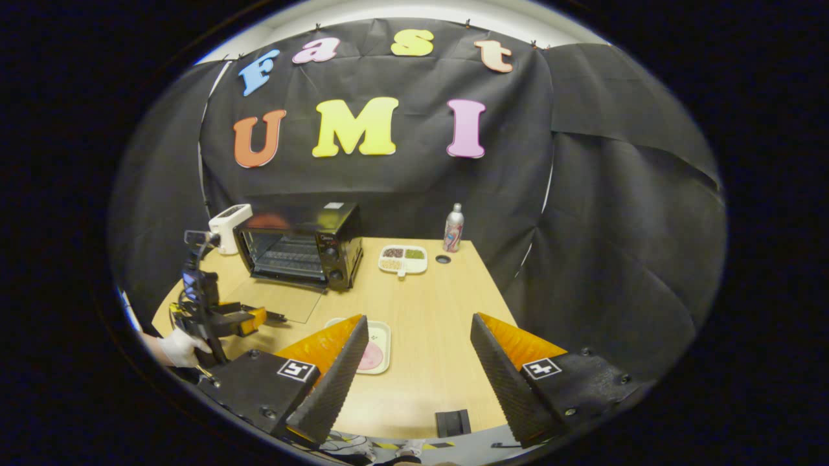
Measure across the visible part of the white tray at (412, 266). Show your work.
True size: about 15.9 cm
Opposite edges: (378, 260), (427, 263)
Size in pixels = sqrt((427 - 378)^2 + (263 - 260)^2) = 49 px
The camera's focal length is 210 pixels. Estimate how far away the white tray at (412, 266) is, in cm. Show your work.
Depth = focal length * true size / size in pixels = 210 * 15.9 / 49 = 68.1 cm
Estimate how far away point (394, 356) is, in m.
0.349
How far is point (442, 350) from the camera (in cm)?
36.7
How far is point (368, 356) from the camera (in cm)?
34.2
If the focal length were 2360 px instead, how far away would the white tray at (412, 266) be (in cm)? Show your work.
Depth = focal length * true size / size in pixels = 2360 * 15.9 / 49 = 765.8 cm
